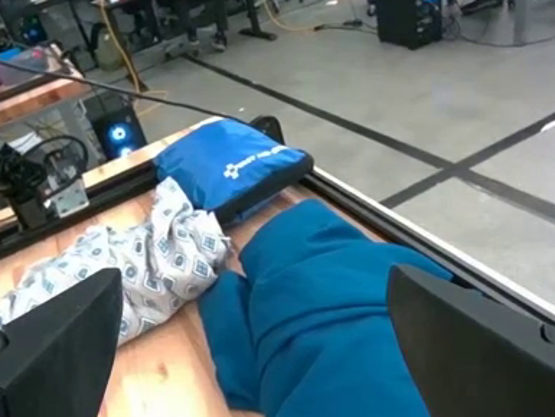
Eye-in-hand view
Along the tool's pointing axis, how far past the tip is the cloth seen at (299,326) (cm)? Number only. 21
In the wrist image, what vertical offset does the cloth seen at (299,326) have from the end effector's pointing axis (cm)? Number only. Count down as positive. 15
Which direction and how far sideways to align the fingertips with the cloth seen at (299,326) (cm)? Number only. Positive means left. -5
